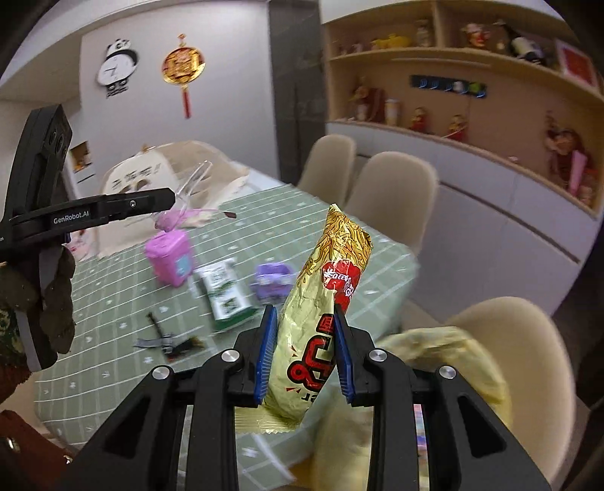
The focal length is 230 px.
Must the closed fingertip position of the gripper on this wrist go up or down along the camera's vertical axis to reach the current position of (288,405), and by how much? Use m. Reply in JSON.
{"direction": "down", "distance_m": 0.034}

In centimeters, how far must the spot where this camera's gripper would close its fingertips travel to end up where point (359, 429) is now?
12.5

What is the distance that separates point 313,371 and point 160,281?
465 mm

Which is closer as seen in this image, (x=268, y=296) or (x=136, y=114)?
(x=268, y=296)

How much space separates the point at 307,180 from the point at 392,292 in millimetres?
1177

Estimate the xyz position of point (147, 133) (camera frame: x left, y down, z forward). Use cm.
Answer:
(136.0, -105.9, 150.2)

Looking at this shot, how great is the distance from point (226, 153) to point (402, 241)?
1.864 meters

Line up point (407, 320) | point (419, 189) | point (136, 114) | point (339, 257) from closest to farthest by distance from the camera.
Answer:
point (339, 257) < point (419, 189) < point (407, 320) < point (136, 114)

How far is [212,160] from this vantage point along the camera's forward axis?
0.829m

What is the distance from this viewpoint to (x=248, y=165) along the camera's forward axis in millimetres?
2206

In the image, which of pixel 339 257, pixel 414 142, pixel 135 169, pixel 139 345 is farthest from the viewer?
pixel 414 142

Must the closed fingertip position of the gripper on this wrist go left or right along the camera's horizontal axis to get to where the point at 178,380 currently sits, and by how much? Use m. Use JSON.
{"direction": "left", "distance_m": 0.046}

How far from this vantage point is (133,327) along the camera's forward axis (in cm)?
33.5

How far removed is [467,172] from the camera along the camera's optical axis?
0.787 m

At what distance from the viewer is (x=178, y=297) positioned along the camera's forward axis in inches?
15.81

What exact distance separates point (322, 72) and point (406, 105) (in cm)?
63.4

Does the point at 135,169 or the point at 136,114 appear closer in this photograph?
the point at 135,169

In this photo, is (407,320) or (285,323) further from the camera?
(407,320)

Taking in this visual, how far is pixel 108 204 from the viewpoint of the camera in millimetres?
120

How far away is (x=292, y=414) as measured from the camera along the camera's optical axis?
93 mm

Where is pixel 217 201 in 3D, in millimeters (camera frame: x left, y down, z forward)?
(289, -181, 745)

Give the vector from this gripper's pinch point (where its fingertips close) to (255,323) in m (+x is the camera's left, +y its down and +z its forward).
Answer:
(0.076, 0.074, 0.227)

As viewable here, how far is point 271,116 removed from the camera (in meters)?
2.032

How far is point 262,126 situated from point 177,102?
2.930 feet

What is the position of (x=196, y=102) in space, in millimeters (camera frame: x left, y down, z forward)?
(943, -1356, 1602)

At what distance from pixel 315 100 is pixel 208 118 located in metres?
1.003

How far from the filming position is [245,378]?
0.226ft
